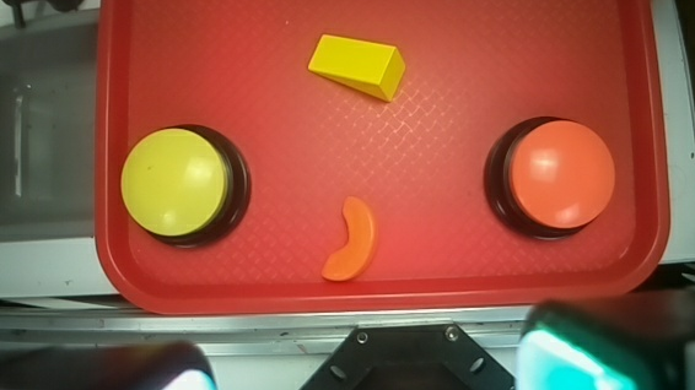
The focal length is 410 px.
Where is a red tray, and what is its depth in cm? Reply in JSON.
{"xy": [490, 68], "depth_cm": 29.4}
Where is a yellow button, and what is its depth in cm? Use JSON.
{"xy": [176, 180], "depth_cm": 25.1}
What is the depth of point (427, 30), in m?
0.30
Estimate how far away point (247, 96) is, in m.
0.29
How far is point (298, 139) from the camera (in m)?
0.29
